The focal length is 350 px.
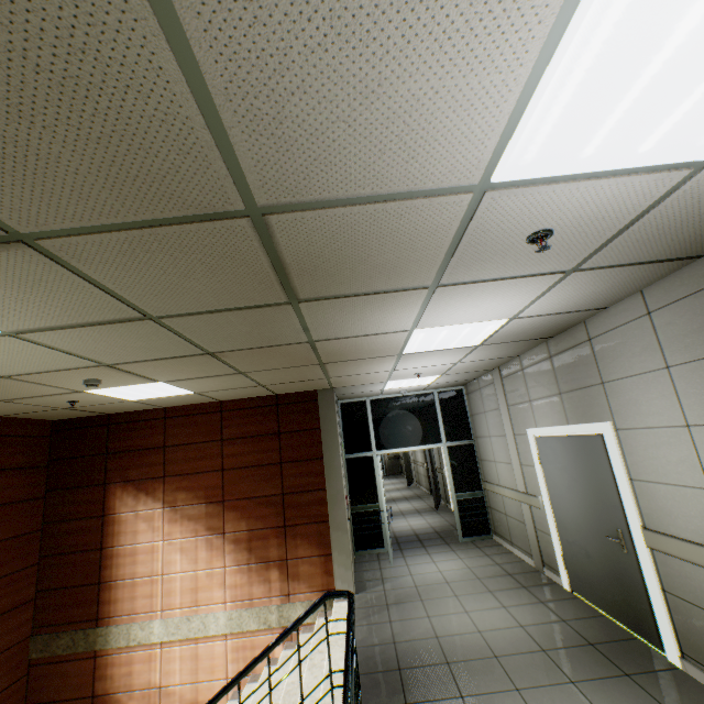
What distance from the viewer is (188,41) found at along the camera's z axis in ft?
2.92

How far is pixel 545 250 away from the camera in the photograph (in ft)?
6.53

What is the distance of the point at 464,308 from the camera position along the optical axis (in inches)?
120

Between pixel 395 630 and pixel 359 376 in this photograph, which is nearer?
pixel 395 630

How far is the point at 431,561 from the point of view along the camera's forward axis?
6.56m

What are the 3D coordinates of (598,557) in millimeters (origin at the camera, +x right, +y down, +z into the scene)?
(2886, 2397, 4113)

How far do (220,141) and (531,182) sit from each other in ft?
4.26

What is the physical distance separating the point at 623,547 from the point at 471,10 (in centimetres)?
477

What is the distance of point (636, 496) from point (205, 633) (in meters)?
6.15

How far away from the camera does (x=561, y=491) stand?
15.5 ft

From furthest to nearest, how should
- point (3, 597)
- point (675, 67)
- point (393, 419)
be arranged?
point (393, 419) > point (3, 597) > point (675, 67)

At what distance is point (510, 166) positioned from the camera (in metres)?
1.44

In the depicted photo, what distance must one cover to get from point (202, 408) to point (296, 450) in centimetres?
185

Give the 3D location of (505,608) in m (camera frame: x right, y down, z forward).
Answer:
(1.98, 3.32, 4.55)

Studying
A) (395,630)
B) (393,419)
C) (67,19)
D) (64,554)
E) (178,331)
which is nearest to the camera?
(67,19)

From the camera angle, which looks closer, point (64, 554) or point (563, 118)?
point (563, 118)

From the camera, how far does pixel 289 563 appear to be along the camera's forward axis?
5.66m

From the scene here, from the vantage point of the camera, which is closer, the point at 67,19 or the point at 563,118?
the point at 67,19

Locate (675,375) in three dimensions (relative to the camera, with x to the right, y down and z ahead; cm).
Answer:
(267, 20, 290)

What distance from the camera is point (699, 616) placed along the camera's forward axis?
9.67 ft

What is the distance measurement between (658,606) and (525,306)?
312 centimetres

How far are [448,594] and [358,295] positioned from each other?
493 centimetres

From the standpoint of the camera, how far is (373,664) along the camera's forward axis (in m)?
3.73
